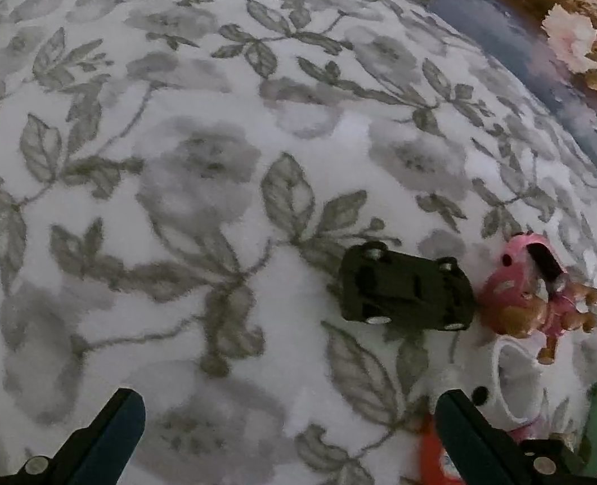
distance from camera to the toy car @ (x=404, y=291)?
5.6 inches.
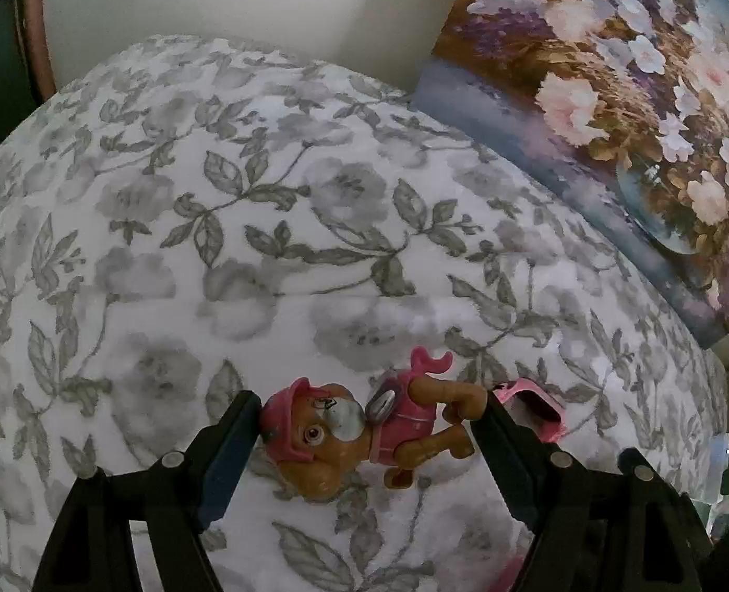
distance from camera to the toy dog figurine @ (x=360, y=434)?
3.9 inches.
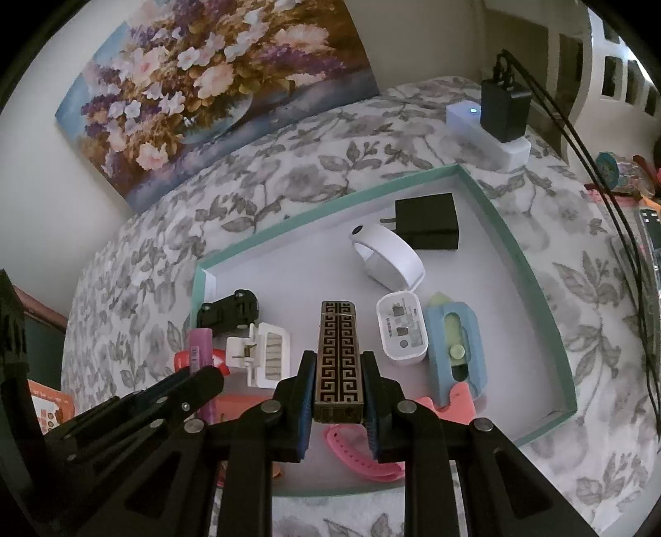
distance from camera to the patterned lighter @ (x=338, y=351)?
4.6 inches.
